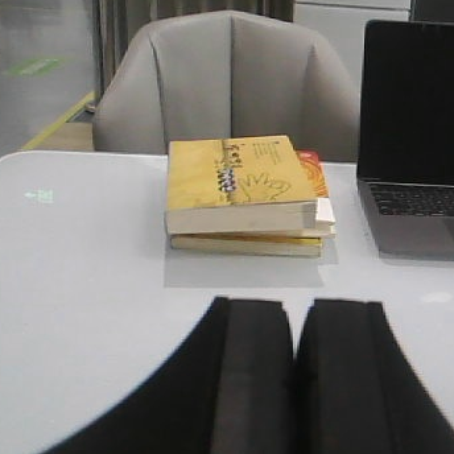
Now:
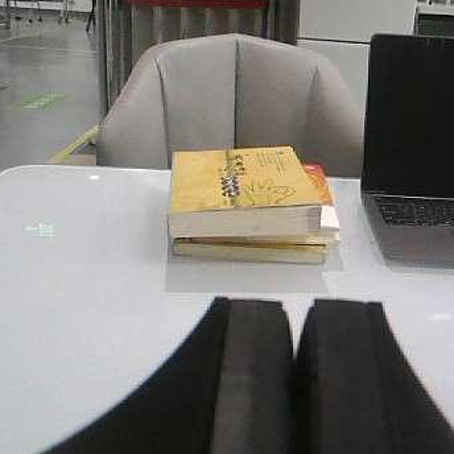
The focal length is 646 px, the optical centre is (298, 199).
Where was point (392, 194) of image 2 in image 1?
[387, 182]
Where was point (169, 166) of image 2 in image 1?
[166, 153]
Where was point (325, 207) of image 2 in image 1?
[320, 200]
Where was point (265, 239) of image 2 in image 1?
[262, 234]
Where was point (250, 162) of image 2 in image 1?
[246, 154]
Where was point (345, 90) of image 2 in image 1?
[341, 69]
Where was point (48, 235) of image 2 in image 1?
[48, 228]
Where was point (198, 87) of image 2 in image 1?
[194, 66]
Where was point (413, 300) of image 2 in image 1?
[406, 295]
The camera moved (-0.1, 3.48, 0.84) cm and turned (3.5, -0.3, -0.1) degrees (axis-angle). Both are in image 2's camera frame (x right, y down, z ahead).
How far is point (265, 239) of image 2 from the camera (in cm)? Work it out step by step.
In image 1: (262, 234)
Lens distortion: small
Without the rotation = (262, 234) rotated by (-3.5, 0.3, 0.1) degrees = (265, 274)
Shift in y = 274 - 239 = 35 px
Pixels from centre = 274 - 199 = 75 px
Depth = (focal length · move down - pixels from centre · move ahead) / shift = (646 · 3.48 - 75 · 0.84) / 35 = (2248.08 - 63) / 35 = 2185.08 / 35 = 62.4 cm
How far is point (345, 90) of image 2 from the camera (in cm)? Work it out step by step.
In image 1: (341, 69)
Lens distortion: small
Without the rotation = (341, 69) rotated by (-3.5, 0.3, 0.1) degrees = (344, 110)
Shift in y = 110 - 90 = 20 px
Pixels from centre = 110 - 199 = -89 px
Depth = (focal length · move down - pixels from centre · move ahead) / shift = (646 · 3.48 - (-89) · 0.84) / 20 = (2248.08 - (-74.76)) / 20 = 2322.84 / 20 = 116.1 cm
